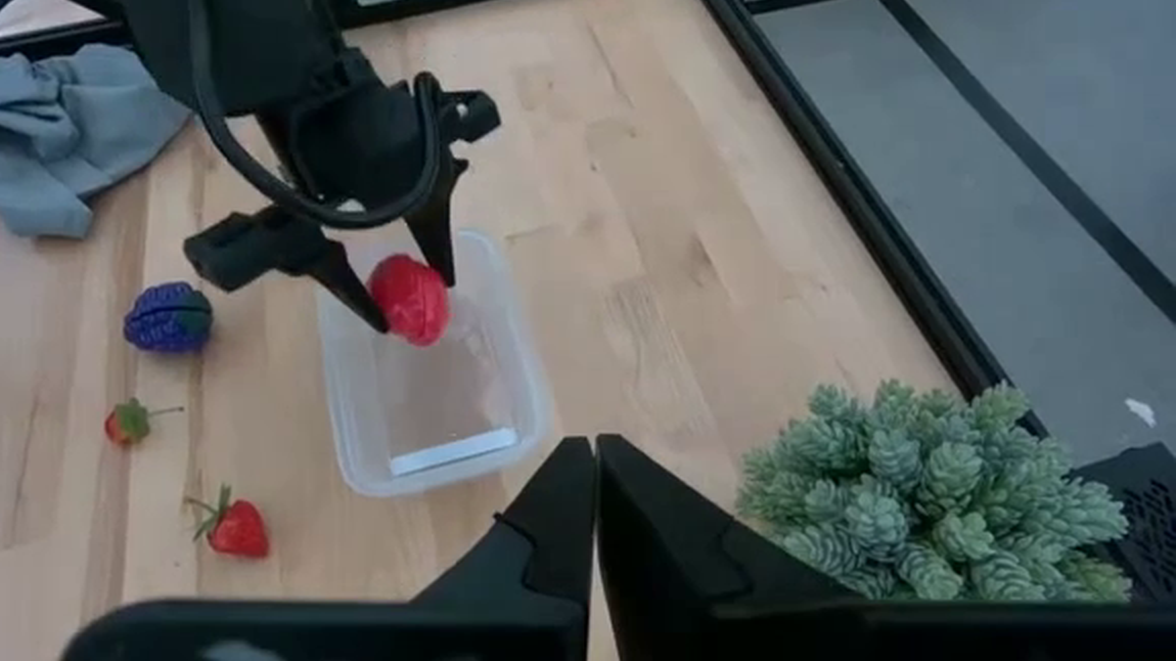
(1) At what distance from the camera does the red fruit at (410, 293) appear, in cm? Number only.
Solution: 38.1
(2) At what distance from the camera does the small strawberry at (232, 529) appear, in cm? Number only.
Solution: 38.0
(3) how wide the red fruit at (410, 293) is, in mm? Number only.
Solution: 38
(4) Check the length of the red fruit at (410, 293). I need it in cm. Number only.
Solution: 5.6
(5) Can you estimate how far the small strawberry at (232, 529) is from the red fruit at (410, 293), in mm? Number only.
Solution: 170
